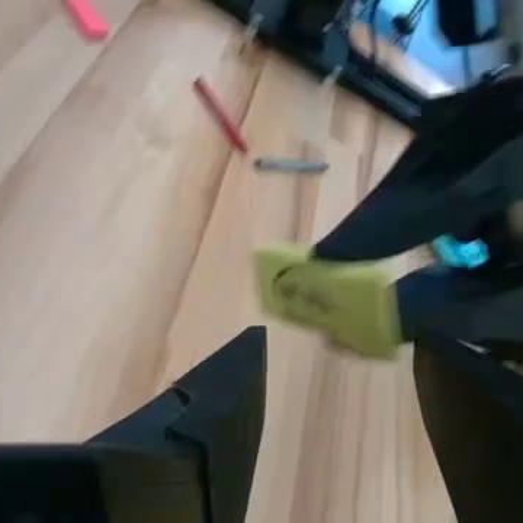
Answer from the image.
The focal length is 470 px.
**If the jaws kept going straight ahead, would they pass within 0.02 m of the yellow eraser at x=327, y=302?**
yes

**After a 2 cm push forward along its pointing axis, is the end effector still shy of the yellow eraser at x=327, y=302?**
no

